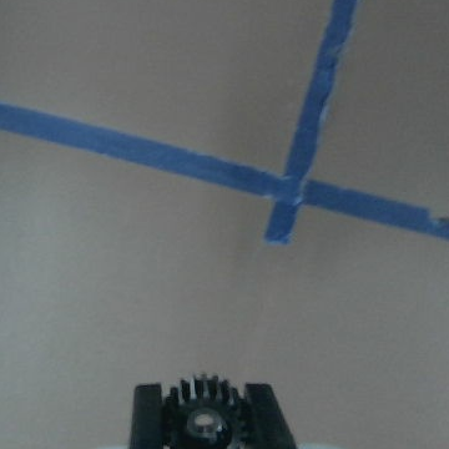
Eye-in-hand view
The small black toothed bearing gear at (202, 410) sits 15 millimetres from the gripper's fingertips.
